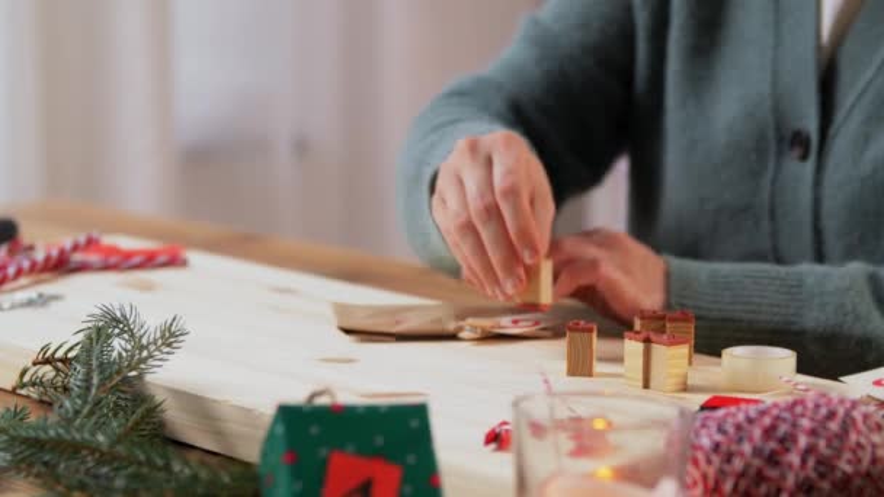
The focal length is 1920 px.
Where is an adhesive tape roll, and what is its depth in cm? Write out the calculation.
Location: (756, 368)
Opposite edges: (721, 371), (796, 365)
Apparent span = sqrt((796 - 721)^2 + (371 - 365)^2) = 75 px
Physical span ≈ 4.4 cm
Depth = focal length * physical span / apparent span = 1920 * 4.4 / 75 = 112.6 cm
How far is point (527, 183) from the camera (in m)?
1.284
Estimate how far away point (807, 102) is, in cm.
146.3
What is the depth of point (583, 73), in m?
1.614
